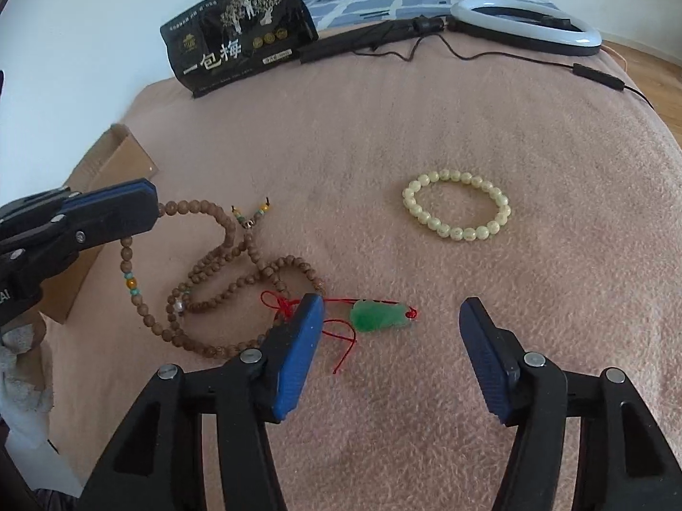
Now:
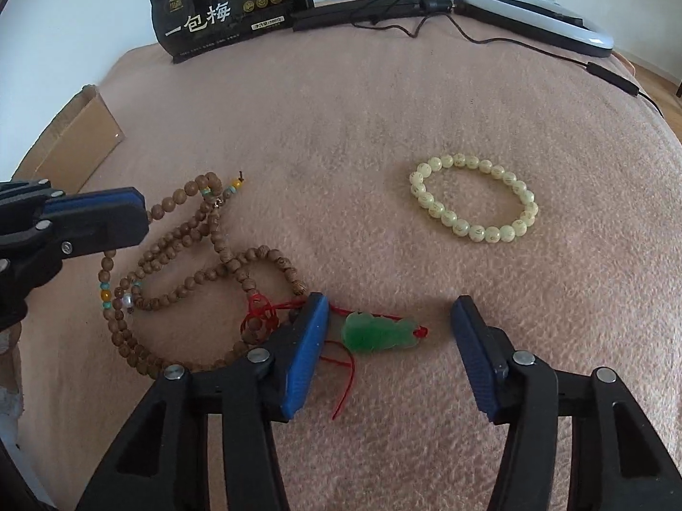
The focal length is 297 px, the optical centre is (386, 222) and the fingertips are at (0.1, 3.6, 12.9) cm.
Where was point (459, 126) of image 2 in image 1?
[446, 145]
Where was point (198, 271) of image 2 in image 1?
[239, 278]
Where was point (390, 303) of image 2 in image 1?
[388, 291]
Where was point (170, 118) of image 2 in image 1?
[199, 151]
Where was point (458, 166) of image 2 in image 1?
[443, 179]
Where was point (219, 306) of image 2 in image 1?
[257, 303]
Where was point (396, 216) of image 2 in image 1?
[393, 224]
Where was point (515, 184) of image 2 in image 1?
[492, 191]
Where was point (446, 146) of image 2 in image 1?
[434, 164]
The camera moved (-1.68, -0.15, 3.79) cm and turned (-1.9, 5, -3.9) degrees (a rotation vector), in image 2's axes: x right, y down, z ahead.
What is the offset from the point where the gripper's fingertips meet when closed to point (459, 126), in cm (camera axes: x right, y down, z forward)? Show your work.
Match in image 1: (446, 145)
Lens distortion: small
With the camera's turn undone = (446, 145) rotated by (1.9, -5, 3.9) degrees = (425, 139)
Shift in x = 425 - 459 = -34 px
Pixels from centre = 425 - 386 = 39 px
Depth = (focal length * move right - pixels from centre * move ahead) / shift = (297 * (-1.68) - 39 * 3.79) / (-34) = (-498.96 - 147.81) / (-34) = -646.77 / (-34) = 19.0 cm
Right of the camera ~ 5.0 cm
Down from the camera ~ -6.5 cm
From the fingertips = (right, down, depth) - fingertips = (5.0, -6.5, 19.0) - (0.1, 3.6, 12.9) = (4.9, -10.1, 6.1) cm
Would closing now pinch that exact spot? no
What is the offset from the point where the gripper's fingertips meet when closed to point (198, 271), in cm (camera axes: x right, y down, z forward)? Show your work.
Match in image 1: (239, 278)
Lens distortion: too large to triangulate
Depth ~ 13.1 cm
Right of the camera ~ -9.8 cm
Down from the camera ~ 2.6 cm
From the fingertips = (right, down, depth) - fingertips = (-9.8, 2.6, 13.1) - (0.1, 3.6, 12.9) = (-9.9, -1.0, 0.2) cm
Would closing now pinch that exact spot? no
